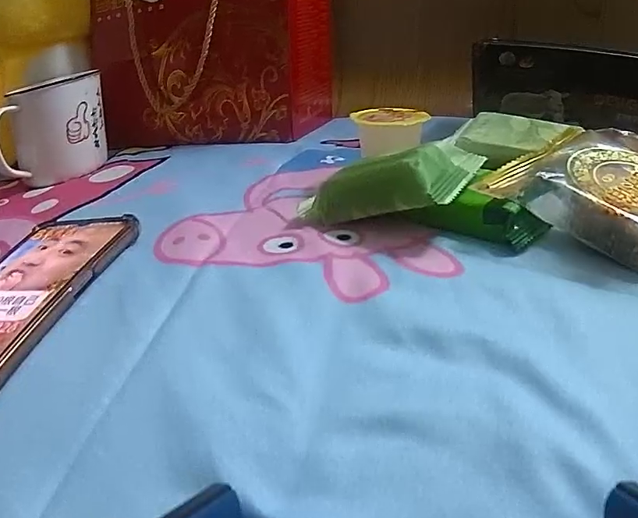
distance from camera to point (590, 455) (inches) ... 6
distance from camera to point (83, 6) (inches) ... 19
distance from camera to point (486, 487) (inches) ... 6
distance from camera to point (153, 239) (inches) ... 12
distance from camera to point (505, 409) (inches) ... 7
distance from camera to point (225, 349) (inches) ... 8
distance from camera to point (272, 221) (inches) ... 12
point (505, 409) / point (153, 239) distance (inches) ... 8
